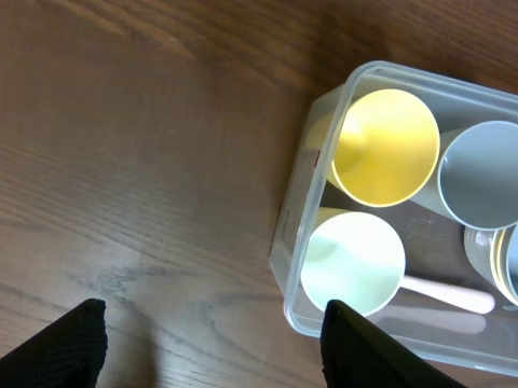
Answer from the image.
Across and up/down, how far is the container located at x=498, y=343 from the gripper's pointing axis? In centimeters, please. 25.8 centimeters right, then 18.3 centimeters down
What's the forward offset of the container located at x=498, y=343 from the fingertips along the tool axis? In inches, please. 5.9 inches
